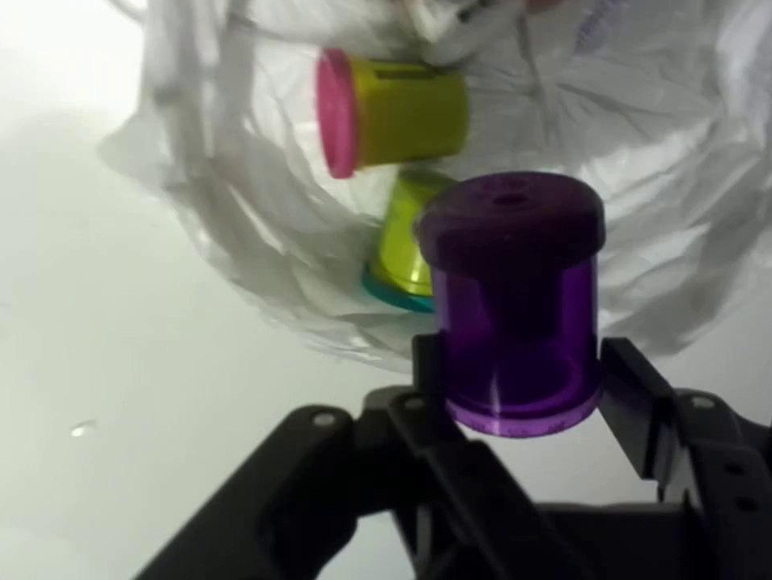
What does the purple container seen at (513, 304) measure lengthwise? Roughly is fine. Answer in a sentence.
The physical length of the purple container seen at (513, 304) comes to roughly 7cm.
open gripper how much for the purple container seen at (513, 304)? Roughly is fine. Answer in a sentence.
Measured across, the purple container seen at (513, 304) comes to 4cm.
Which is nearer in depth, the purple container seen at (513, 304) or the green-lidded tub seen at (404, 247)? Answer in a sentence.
The nearer to the camera, of the purple container seen at (513, 304) and the green-lidded tub seen at (404, 247), is the purple container.
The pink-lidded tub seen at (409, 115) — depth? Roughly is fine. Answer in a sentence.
The pink-lidded tub seen at (409, 115) appears at a camera distance of 23cm.
